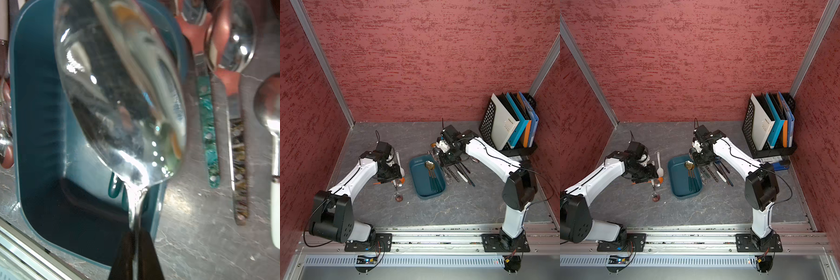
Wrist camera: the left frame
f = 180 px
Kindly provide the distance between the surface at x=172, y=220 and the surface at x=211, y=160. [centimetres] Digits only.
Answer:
9.2
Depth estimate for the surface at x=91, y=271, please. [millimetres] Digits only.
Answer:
301
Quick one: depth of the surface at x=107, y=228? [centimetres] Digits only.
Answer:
24.4
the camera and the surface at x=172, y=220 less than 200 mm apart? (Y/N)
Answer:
N
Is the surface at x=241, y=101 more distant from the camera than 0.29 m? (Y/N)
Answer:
N
